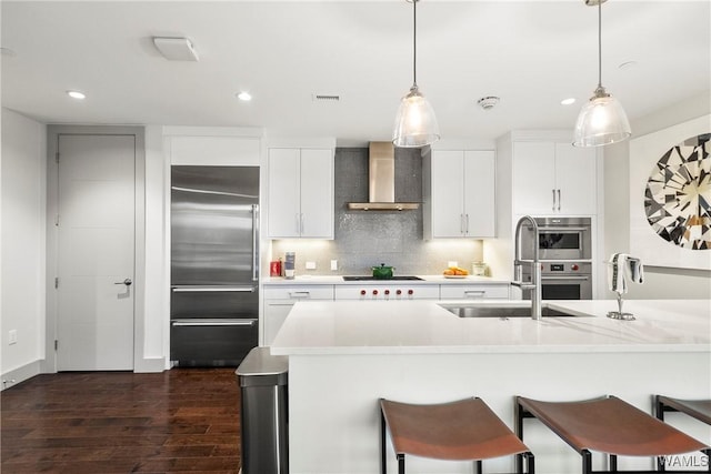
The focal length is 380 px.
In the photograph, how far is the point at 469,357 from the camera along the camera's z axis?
160cm

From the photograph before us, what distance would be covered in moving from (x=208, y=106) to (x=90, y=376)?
285cm

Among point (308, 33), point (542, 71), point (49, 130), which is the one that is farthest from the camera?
point (49, 130)

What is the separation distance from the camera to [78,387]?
11.1 ft

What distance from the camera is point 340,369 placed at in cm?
158

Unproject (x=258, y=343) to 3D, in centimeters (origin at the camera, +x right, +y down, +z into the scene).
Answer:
(-100, 109, 388)

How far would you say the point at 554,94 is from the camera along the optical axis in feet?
10.1

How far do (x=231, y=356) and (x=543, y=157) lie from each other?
387 centimetres

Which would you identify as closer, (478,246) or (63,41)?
(63,41)

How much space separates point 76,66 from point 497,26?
2.72 metres

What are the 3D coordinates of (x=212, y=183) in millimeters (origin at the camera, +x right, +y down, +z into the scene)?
(-1469, -549, 3896)

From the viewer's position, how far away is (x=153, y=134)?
387 centimetres

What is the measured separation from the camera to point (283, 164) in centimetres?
425

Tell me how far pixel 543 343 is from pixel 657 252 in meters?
2.60

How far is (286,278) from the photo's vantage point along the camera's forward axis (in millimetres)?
4207

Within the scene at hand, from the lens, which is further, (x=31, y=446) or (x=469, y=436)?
(x=31, y=446)

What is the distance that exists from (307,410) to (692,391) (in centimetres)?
164

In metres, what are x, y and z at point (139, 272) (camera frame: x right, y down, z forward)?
(-2.19, 0.36, 3.84)

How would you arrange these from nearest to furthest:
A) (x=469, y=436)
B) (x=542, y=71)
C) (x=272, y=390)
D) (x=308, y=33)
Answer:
(x=469, y=436), (x=272, y=390), (x=308, y=33), (x=542, y=71)

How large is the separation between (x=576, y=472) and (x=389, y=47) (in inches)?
94.0

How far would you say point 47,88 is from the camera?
2938 millimetres

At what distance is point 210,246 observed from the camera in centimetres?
386
